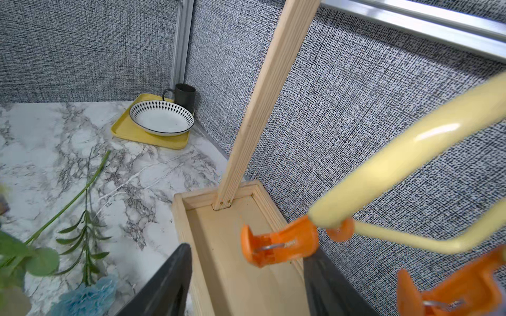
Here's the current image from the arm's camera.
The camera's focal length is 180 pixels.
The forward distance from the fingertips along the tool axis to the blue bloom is 6.4 cm.
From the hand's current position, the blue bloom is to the left.
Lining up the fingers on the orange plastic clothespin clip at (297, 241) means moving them 2.3 cm right and 1.7 cm up.
